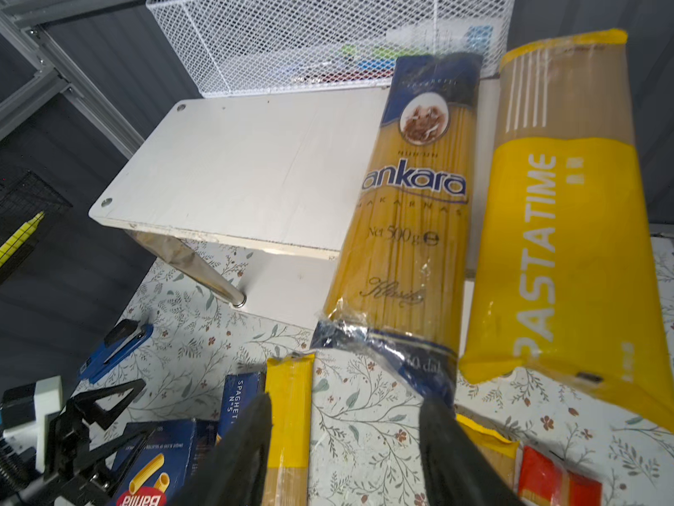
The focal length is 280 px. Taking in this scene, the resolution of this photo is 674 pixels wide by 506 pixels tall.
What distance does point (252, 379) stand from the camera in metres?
0.512

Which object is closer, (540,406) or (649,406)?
(649,406)

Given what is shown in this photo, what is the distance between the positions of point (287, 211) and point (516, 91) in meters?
0.208

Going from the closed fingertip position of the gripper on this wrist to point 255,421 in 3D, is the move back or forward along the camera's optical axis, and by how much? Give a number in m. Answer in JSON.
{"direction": "back", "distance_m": 0.017}

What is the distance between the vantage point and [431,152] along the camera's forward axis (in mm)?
204

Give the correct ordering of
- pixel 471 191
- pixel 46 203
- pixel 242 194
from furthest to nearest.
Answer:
pixel 46 203 → pixel 242 194 → pixel 471 191

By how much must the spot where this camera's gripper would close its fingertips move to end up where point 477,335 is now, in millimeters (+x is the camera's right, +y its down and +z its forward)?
(70, -9, 49)

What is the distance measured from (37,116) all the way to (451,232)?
2.718 feet

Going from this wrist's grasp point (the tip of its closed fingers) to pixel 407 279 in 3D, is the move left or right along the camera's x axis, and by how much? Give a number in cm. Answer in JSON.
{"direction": "right", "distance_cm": 3.9}

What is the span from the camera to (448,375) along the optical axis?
140 millimetres

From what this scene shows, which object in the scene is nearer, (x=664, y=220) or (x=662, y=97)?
(x=662, y=97)

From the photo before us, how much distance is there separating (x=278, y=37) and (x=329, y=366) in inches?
18.47

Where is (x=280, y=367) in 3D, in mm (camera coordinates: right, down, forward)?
(-101, 192, 519)

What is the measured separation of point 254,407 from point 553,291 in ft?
0.473

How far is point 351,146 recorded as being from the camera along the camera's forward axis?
0.273 meters

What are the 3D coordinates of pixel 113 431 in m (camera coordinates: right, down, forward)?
(-0.432, 0.324, 0.570)

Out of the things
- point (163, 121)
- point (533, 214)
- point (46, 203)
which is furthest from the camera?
point (46, 203)

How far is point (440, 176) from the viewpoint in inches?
7.60

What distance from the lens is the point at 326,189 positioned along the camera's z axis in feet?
0.831

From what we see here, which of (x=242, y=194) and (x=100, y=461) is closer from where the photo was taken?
(x=242, y=194)

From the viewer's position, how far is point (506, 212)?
0.168m

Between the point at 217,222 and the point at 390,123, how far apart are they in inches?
6.91

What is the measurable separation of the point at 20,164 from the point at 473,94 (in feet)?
2.658

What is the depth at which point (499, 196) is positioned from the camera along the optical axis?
0.178 meters

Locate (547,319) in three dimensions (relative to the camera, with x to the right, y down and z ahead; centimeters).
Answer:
(10.1, 3.0, 13.3)

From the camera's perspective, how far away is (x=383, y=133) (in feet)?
0.763

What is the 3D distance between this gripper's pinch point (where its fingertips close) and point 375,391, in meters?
0.426
